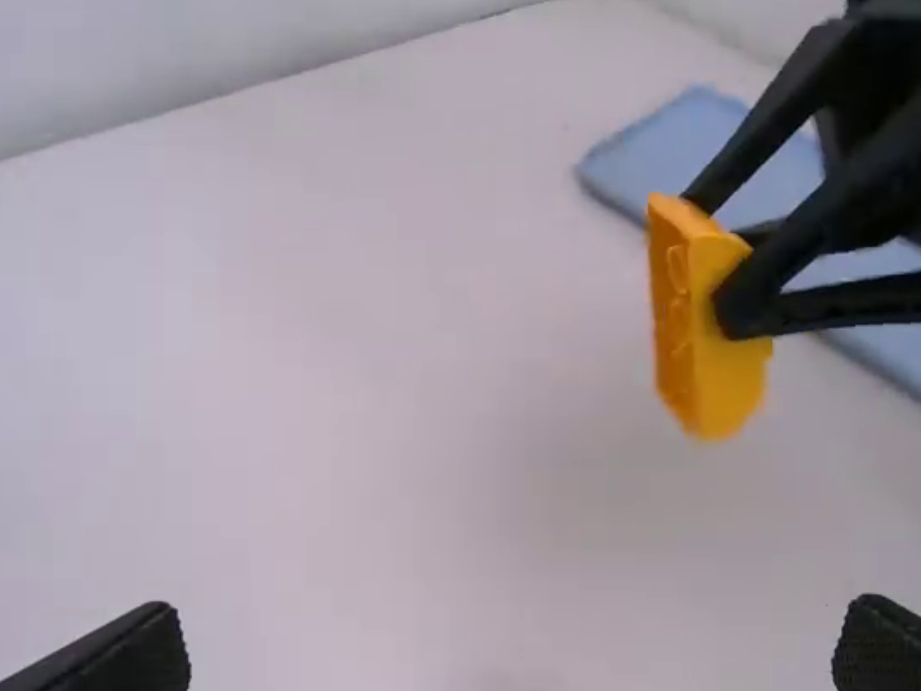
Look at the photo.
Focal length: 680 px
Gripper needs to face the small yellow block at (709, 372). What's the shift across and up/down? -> 0.048 m to the right, then 0.004 m up.
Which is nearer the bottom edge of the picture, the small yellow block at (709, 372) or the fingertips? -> The fingertips.
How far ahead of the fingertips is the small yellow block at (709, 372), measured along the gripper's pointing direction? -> 0.080 m.
